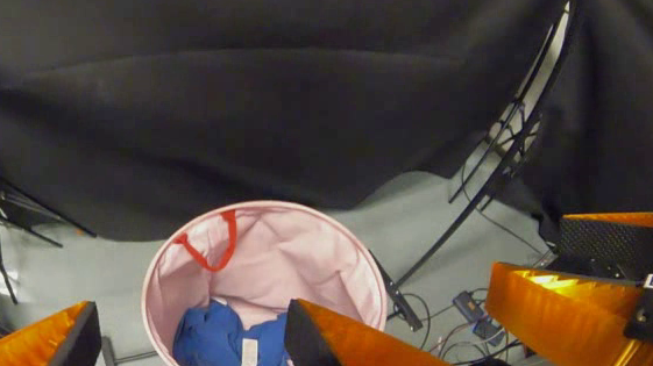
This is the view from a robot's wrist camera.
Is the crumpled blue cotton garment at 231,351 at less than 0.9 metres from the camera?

Yep.

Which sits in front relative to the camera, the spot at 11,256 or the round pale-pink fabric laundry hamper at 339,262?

The round pale-pink fabric laundry hamper at 339,262.

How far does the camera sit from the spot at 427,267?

1.041 metres.

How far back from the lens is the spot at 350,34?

0.615 metres.

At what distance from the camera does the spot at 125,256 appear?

0.941 metres.

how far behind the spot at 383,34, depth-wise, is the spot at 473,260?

0.447 metres.

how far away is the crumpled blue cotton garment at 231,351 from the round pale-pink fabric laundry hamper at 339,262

0.257 metres.

